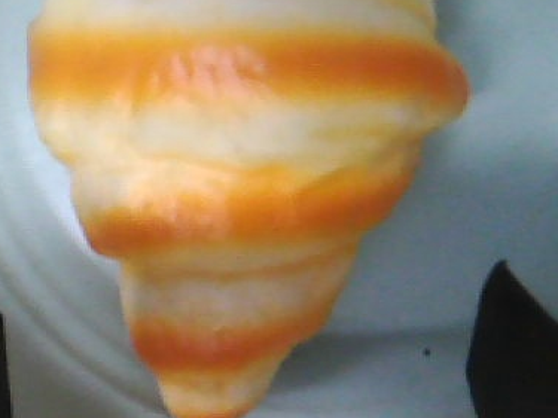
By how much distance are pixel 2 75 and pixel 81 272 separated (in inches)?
1.92

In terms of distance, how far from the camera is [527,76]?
0.541 feet

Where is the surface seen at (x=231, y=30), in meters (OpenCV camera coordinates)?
(-0.008, -0.029, 0.116)

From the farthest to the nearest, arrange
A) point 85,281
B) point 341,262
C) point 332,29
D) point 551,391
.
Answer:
point 85,281 → point 341,262 → point 332,29 → point 551,391

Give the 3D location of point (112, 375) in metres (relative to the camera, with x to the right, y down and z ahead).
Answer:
(-0.036, 0.036, 0.160)

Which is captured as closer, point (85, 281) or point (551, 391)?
point (551, 391)

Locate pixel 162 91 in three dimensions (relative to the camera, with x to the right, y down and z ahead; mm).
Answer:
(-19, -19, 120)

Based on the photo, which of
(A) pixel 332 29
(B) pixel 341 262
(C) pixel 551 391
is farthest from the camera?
(B) pixel 341 262

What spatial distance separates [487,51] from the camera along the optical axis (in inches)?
6.49

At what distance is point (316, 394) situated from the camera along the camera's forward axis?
164 millimetres

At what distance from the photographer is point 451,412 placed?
0.527 ft

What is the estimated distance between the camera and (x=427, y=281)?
0.167 m

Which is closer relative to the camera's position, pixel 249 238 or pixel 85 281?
pixel 249 238

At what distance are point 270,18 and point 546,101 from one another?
0.078 metres

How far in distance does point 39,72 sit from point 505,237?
104 mm

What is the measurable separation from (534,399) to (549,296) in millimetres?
69

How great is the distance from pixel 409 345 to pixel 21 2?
0.116 m

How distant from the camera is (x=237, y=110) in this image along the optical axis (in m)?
0.118

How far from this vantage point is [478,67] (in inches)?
6.50

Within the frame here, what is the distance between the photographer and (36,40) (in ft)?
0.438

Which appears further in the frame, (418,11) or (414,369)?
(414,369)

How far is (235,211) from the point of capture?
12.6 centimetres

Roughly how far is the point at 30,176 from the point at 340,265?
74 millimetres
